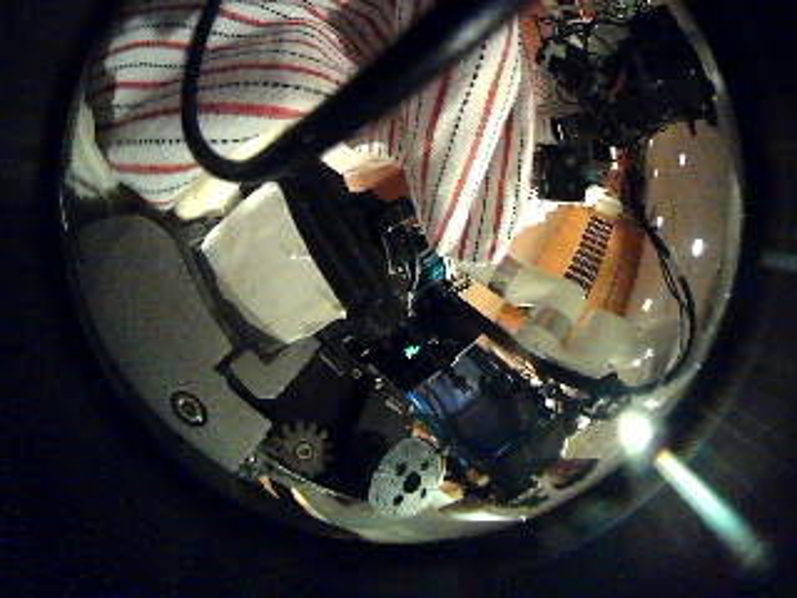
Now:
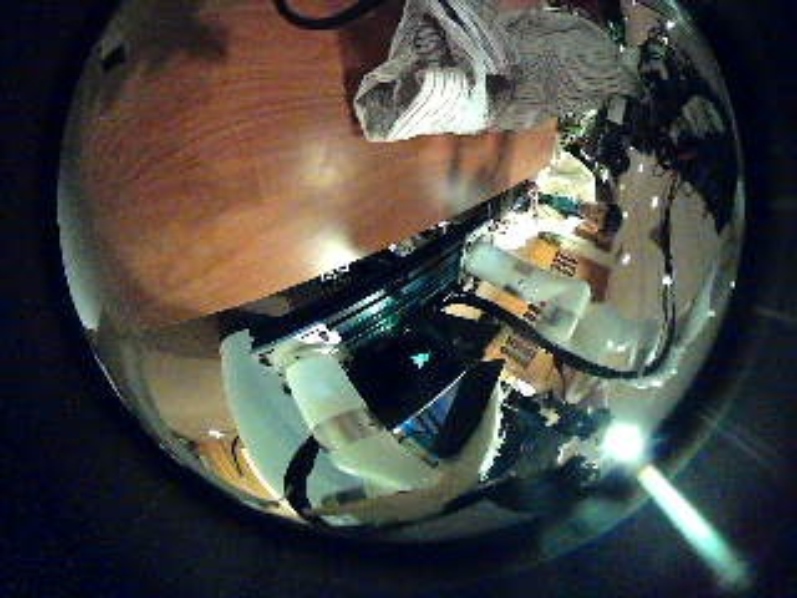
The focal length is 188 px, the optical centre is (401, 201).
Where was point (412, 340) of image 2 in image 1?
[403, 334]
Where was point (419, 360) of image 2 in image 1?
[409, 352]
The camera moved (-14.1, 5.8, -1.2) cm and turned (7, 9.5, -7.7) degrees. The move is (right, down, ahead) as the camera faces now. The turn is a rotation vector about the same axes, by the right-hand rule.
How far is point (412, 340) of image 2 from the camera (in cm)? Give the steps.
In image 1: (403, 334)
Lens distortion: too large to triangulate
Depth by eye ≈ 39.7 cm
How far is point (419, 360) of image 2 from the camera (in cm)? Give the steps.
In image 1: (409, 352)
Lens distortion: too large to triangulate
Depth by eye ≈ 36.0 cm
